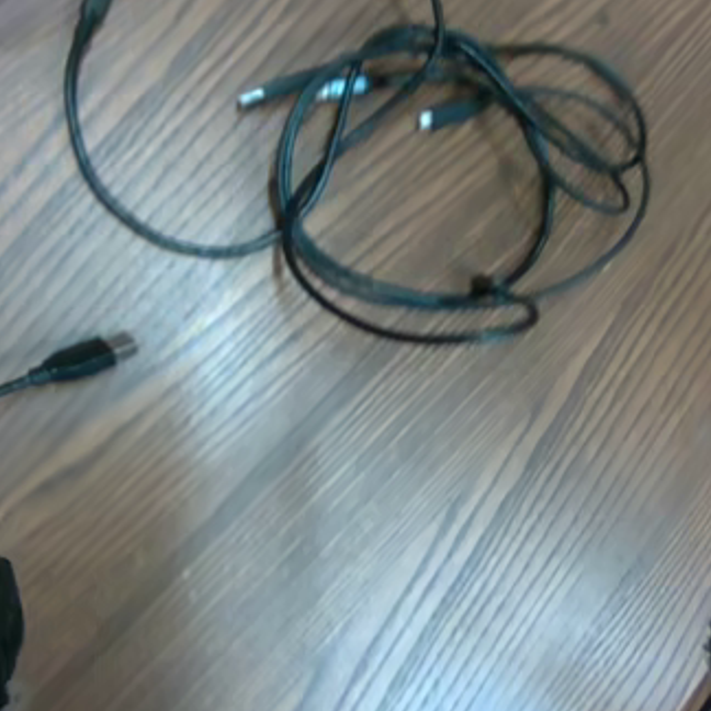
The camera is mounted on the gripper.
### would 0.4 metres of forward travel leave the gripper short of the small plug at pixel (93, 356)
no

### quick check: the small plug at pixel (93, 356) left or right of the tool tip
left

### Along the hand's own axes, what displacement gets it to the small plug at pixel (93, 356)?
left: 0.131 metres, down: 0.076 metres, forward: 0.225 metres

